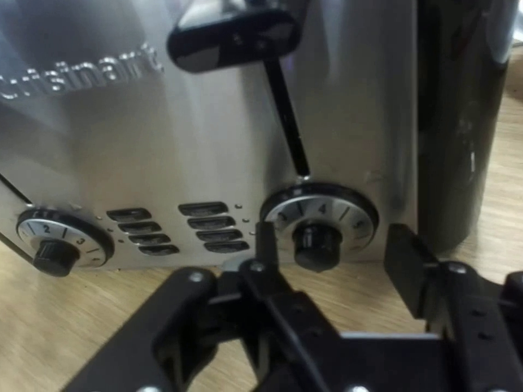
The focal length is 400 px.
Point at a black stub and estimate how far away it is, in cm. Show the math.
Position in the image: (318, 251)
Edges: (317, 222), (317, 271)
Span in pixels = 271 − 222 = 49 px
True span ≈ 2.1 cm
Distance from the camera = focal length × true span ÷ span in pixels = 400 × 2.1 ÷ 49 = 17.1 cm
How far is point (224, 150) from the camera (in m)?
0.15
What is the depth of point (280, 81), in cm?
12.1
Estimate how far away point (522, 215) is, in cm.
20.2
